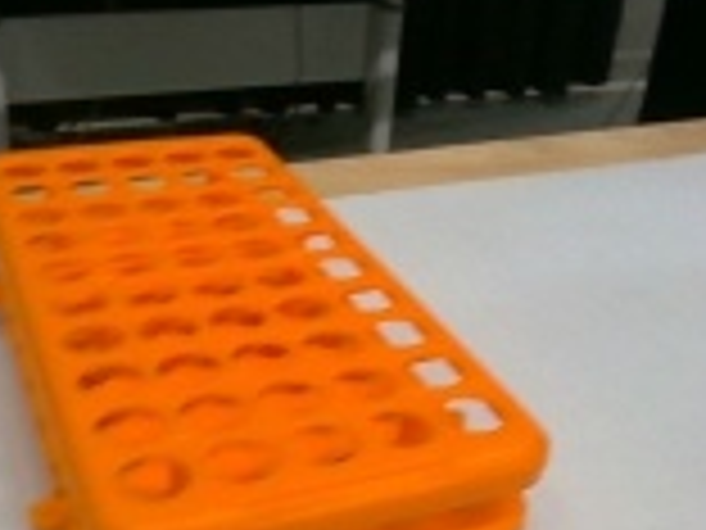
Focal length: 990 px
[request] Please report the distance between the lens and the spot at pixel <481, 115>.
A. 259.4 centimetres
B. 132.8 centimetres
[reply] A. 259.4 centimetres
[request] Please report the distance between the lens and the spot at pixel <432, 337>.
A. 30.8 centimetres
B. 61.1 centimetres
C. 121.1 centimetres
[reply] A. 30.8 centimetres
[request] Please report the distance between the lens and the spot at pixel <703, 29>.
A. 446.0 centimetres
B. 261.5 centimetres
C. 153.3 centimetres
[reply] C. 153.3 centimetres
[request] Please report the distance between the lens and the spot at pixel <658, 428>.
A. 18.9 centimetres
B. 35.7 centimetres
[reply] B. 35.7 centimetres
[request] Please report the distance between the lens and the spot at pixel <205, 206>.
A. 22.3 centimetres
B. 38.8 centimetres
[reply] B. 38.8 centimetres
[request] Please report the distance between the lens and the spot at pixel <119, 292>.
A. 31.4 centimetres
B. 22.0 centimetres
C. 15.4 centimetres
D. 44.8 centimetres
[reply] A. 31.4 centimetres
